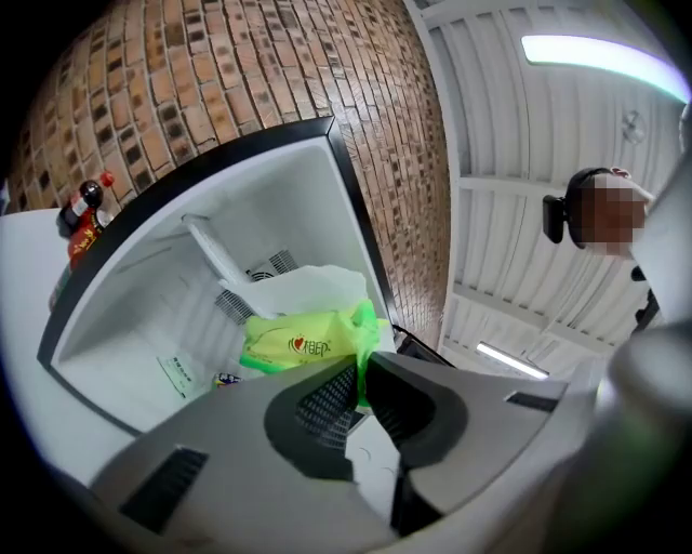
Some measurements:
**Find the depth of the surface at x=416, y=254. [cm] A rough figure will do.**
About 101 cm

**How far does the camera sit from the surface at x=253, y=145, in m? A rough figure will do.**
About 0.10 m

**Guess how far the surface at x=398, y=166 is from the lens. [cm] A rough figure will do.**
About 67 cm

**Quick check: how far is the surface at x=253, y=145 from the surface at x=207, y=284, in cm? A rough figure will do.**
About 28 cm

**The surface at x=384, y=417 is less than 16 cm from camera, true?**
Yes

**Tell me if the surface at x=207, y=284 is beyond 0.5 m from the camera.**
No

